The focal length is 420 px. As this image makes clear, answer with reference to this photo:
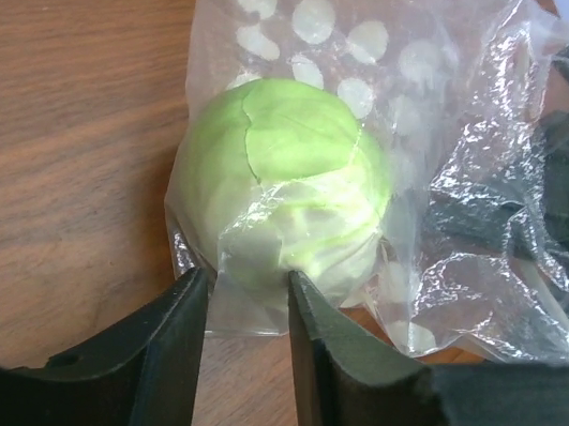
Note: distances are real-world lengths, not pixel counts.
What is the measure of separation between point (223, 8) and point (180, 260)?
0.153 m

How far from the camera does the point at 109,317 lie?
175mm

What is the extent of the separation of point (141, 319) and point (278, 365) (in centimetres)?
13.5

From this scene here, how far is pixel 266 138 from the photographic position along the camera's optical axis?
147mm

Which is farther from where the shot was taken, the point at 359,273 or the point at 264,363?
the point at 264,363

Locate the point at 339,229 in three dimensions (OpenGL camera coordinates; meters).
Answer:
(0.019, -0.006, -0.149)

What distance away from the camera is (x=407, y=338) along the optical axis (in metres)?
0.228

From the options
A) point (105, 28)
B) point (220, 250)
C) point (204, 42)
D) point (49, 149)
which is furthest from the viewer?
point (204, 42)

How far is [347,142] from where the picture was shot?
158mm

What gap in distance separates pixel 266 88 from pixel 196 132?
3.2cm

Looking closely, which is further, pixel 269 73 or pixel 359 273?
pixel 269 73

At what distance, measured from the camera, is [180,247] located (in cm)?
19.0

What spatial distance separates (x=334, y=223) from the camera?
148 mm

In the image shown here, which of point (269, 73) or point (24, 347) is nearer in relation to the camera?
point (24, 347)

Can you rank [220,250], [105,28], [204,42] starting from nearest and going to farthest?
[220,250] < [105,28] < [204,42]

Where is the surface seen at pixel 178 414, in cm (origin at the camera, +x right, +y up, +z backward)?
(-2.6, -5.0, -10.2)

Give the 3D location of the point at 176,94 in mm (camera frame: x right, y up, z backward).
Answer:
(-57, 62, -217)

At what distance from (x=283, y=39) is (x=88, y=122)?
0.126 meters

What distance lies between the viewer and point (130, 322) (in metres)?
0.093

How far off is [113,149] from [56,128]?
0.082ft

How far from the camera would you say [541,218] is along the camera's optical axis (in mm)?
241

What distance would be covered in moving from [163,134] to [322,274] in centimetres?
11.3

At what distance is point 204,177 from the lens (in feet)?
0.480
